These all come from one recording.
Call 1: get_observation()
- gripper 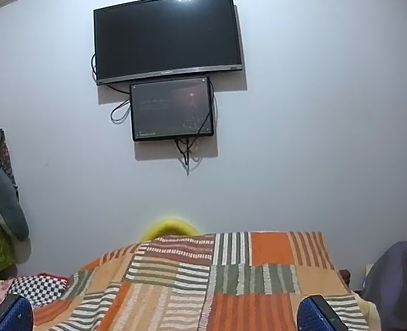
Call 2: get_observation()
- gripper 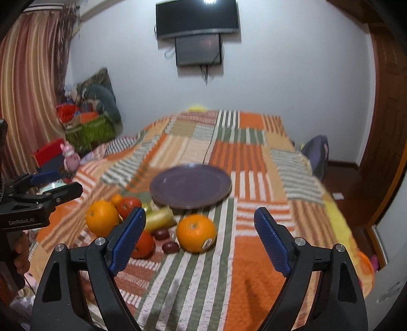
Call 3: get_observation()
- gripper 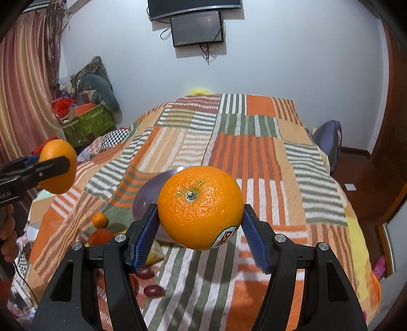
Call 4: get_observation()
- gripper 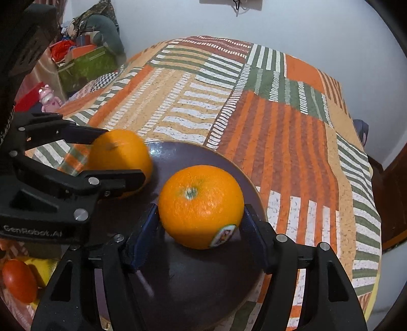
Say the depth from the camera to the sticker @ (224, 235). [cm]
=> I'd say 9 centimeters.
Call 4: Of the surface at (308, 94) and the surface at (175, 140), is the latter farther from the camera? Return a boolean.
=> false
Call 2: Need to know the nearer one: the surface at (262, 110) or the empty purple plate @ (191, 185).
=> It looks like the empty purple plate @ (191, 185) is nearer.
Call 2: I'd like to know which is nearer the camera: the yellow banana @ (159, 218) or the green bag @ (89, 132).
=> the yellow banana
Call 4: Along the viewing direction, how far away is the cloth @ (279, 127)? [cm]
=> Roughly 21 centimeters.
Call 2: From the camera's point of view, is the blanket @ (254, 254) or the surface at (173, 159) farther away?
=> The surface at (173, 159), by depth.
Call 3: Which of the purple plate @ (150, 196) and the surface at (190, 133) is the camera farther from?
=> The surface at (190, 133) is more distant.
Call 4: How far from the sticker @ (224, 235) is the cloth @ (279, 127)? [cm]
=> 19 centimeters or so.
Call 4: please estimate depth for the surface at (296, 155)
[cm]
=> Its depth is about 18 centimeters.
